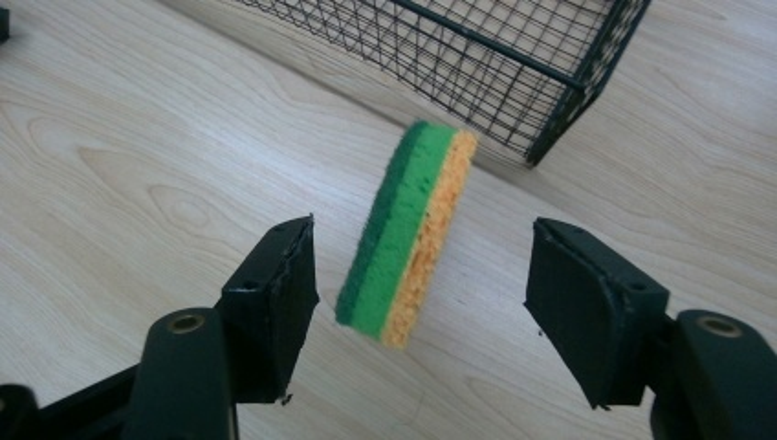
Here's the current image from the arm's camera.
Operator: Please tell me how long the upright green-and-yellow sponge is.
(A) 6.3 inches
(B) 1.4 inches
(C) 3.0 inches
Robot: (C)
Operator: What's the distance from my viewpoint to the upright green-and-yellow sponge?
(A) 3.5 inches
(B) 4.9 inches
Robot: (B)
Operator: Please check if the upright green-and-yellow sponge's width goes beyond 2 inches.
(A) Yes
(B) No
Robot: (B)
